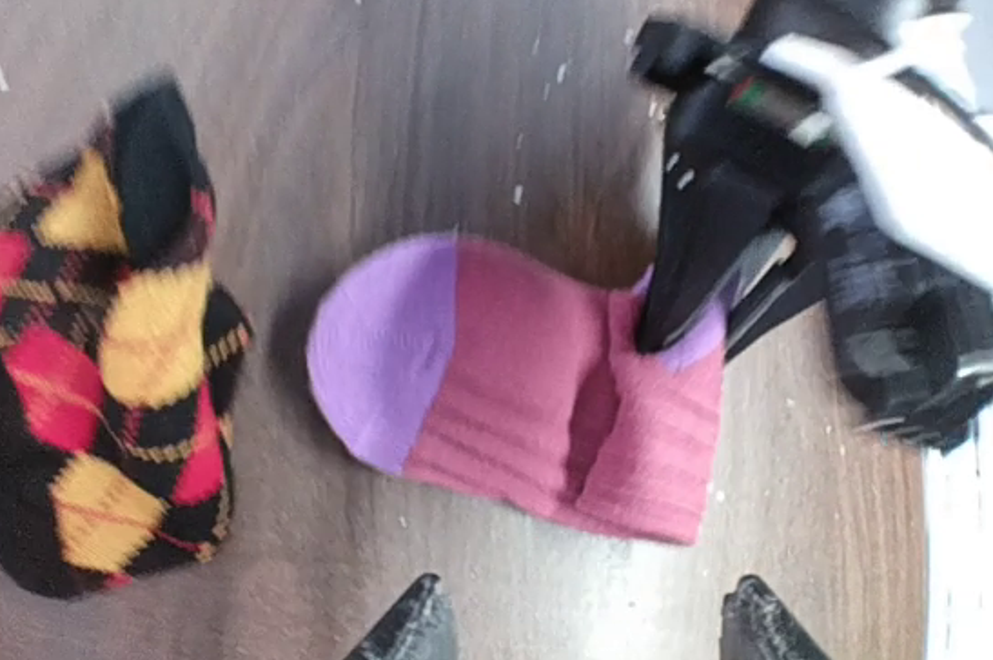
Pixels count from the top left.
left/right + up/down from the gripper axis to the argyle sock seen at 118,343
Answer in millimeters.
104 mm left and 32 mm up
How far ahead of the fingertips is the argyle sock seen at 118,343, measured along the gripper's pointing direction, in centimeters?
2.9 cm
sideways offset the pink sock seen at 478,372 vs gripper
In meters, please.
0.034 m left
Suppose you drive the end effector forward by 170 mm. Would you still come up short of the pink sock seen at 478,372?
no
